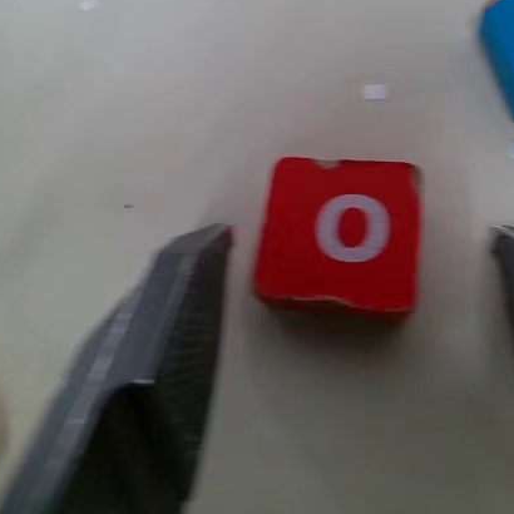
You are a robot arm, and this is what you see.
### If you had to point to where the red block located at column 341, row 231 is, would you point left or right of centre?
Right

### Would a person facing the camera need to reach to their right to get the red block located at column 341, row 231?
No

